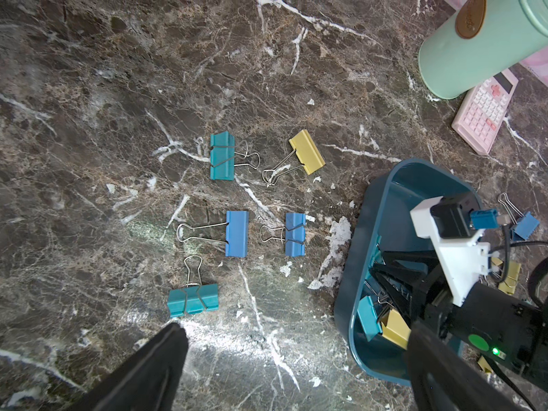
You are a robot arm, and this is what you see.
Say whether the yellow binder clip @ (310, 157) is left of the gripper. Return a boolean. False
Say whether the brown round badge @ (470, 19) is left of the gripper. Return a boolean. False
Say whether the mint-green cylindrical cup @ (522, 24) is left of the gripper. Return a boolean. False
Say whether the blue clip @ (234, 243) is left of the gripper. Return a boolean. True
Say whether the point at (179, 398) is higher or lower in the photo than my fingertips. Lower
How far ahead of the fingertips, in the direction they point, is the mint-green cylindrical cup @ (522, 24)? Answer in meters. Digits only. 0.255
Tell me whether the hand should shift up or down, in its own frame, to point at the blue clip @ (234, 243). down
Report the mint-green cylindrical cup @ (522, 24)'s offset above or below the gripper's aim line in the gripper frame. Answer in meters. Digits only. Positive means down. -0.141
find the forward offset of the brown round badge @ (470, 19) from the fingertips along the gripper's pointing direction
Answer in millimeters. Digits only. 305
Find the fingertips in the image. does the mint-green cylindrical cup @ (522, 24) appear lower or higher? Higher
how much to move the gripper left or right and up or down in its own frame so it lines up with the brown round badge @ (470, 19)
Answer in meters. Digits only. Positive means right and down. (0.228, -0.155)
